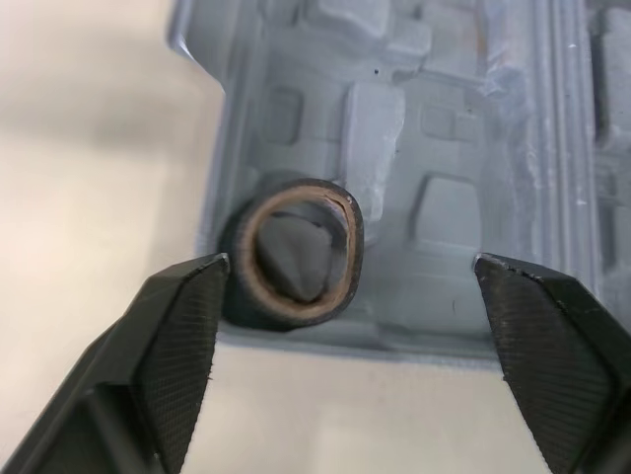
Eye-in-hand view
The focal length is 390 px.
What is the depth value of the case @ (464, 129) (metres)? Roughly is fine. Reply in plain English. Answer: 0.15m.
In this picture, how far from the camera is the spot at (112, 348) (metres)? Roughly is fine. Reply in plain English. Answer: About 0.06m from the camera.
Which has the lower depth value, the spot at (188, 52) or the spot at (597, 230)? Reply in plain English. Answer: The spot at (188, 52) is the nearer one.
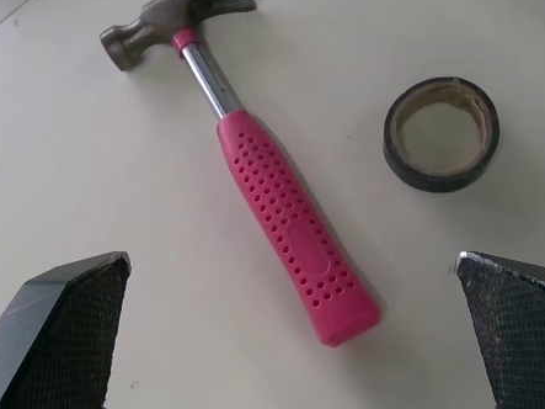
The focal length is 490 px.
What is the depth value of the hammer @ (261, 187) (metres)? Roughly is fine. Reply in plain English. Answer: 0.19m.
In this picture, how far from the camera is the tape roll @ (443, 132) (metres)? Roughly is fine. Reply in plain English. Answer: About 0.19m from the camera.
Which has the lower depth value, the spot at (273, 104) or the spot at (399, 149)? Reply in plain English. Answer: The spot at (399, 149) is the nearer one.
